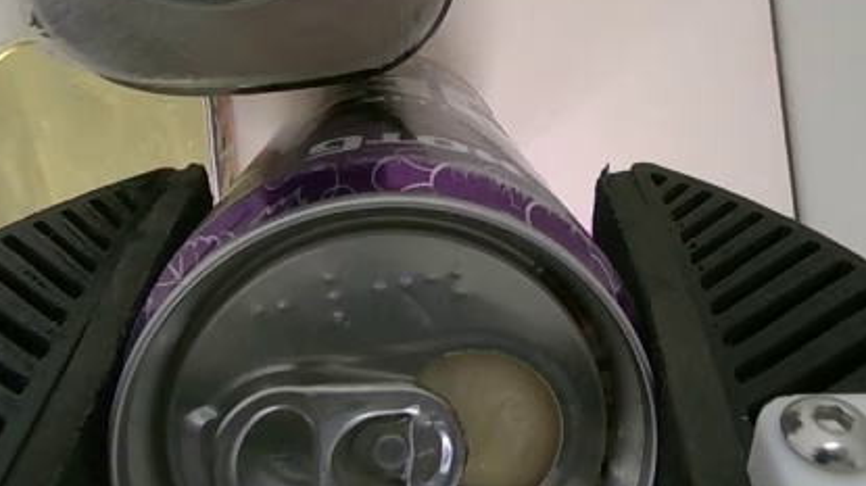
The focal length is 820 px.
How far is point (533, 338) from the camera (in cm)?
8.4
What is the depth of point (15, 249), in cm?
9.3
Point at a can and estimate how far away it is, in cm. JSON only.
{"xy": [380, 428], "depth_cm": 8.0}
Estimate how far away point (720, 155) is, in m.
0.263
